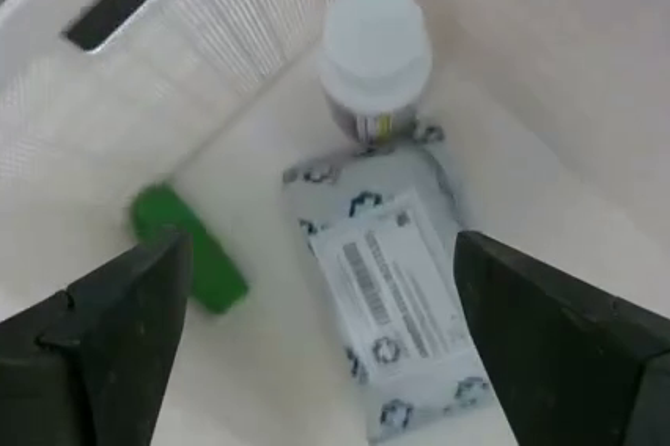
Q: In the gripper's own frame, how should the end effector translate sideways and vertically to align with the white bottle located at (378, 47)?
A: 3.6 centimeters to the right / 2.5 centimeters up
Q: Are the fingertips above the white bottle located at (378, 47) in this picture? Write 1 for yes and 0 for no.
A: 0
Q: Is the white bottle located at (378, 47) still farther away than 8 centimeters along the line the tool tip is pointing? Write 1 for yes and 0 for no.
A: 1
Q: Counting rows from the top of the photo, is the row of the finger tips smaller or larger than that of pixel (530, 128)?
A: larger
